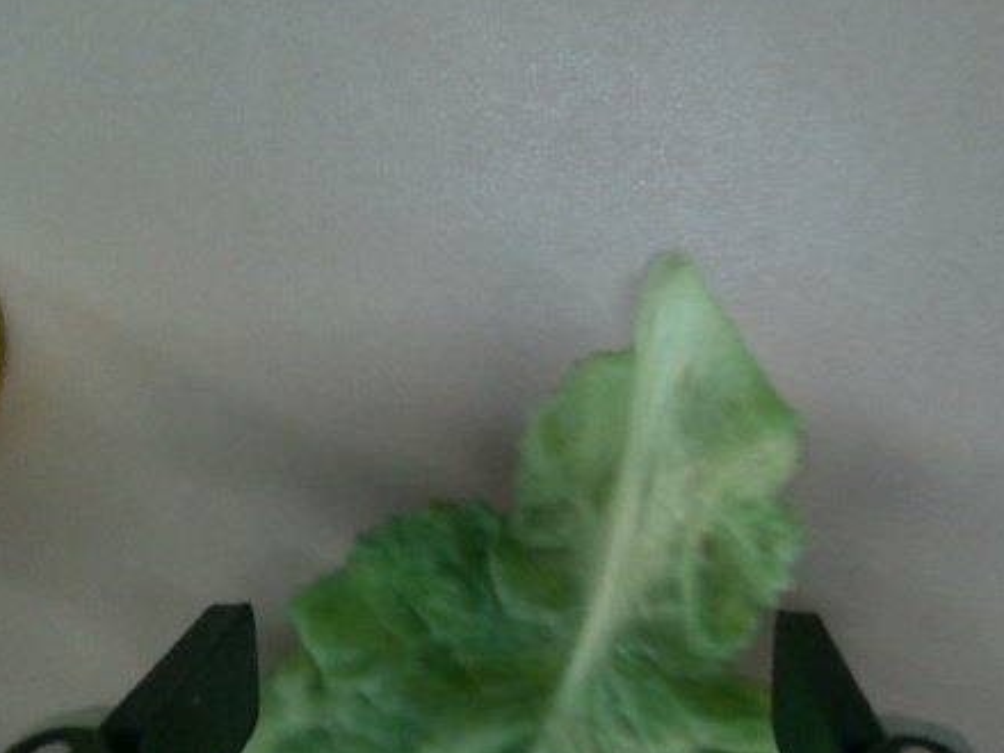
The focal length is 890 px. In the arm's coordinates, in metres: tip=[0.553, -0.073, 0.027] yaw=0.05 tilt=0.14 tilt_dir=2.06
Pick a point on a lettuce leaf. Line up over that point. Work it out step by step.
Lettuce leaf: pixel (512, 681)
Spot straight below the gripper: (532, 601)
Gap right in the image: about -0.004 m
Gap up in the image: about -0.018 m
Image right, in the arm's axes = (cos(yaw), sin(yaw)) = (cos(0.05), sin(0.05)) = (0.999, 0.050)
Image up, in the arm's axes = (-sin(yaw), cos(yaw)) = (-0.050, 0.999)
Move = gap right * image right + gap up * image up = -0.004 * (0.999, 0.050) + (-0.018) * (-0.050, 0.999) = (-0.003, -0.018) m
Target = tip + move = (0.553, -0.073) + (-0.003, -0.018) = (0.550, -0.091) m
Distance to move = sqrt((-0.003)^2 + (-0.018)^2) = 0.018 m
Lined up before moving (within 0.02 m)? 0.018 < 0.02, so yes
